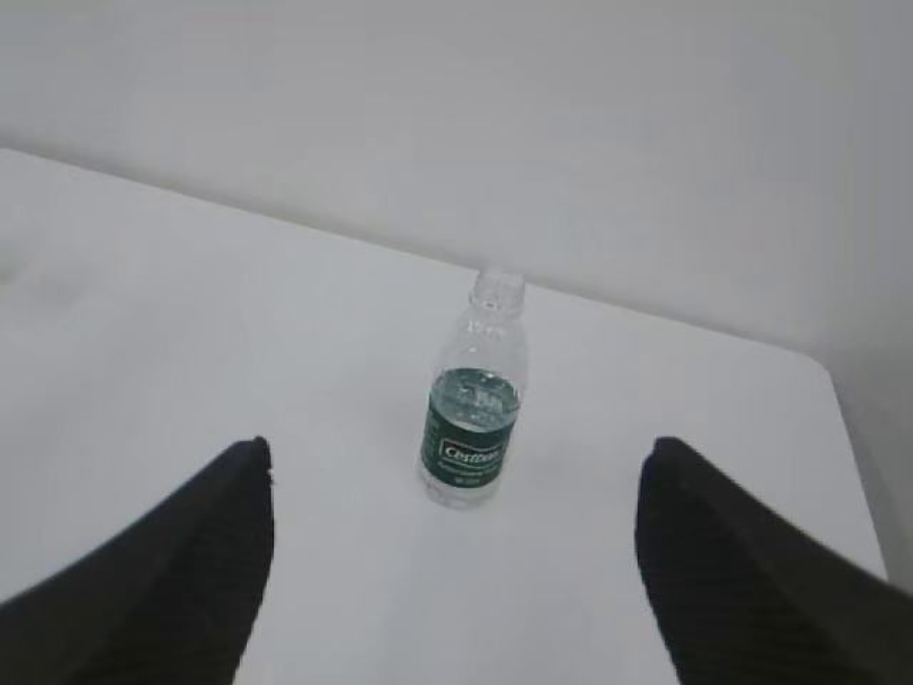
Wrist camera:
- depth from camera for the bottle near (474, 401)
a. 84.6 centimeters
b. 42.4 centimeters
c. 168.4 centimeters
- b
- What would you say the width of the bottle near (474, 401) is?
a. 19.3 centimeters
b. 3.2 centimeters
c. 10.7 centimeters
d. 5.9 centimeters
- d
